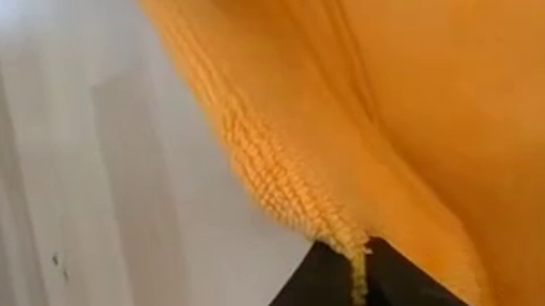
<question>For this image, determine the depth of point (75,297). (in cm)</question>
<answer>Roughly 30.0 cm from the viewpoint.</answer>
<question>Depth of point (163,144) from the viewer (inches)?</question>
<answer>Its depth is about 9.0 in.</answer>
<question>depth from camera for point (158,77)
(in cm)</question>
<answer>About 22.8 cm.</answer>
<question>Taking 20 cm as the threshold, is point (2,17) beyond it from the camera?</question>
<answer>yes</answer>
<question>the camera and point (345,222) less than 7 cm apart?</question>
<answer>no</answer>
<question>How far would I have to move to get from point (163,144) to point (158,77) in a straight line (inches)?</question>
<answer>About 1.0 in, straight-line.</answer>
